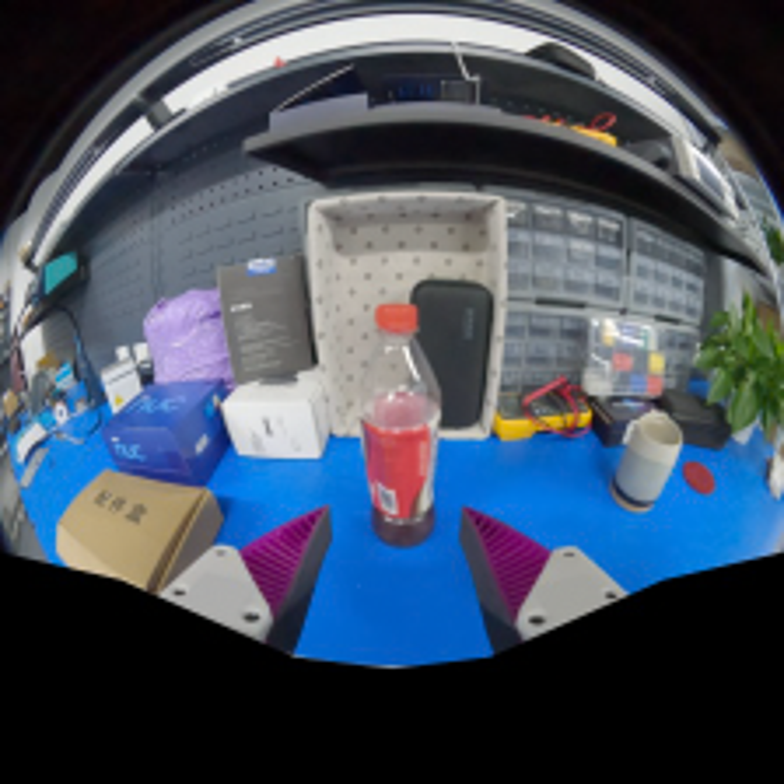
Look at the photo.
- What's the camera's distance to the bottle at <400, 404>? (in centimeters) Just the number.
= 23
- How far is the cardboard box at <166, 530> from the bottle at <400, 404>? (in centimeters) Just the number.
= 28
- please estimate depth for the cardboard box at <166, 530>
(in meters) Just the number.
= 0.23
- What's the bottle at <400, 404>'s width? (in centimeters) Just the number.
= 6
